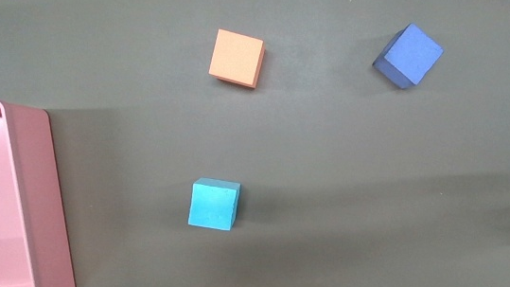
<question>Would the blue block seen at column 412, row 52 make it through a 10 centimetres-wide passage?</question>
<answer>yes</answer>
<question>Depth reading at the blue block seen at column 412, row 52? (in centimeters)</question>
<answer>48.7 centimetres</answer>
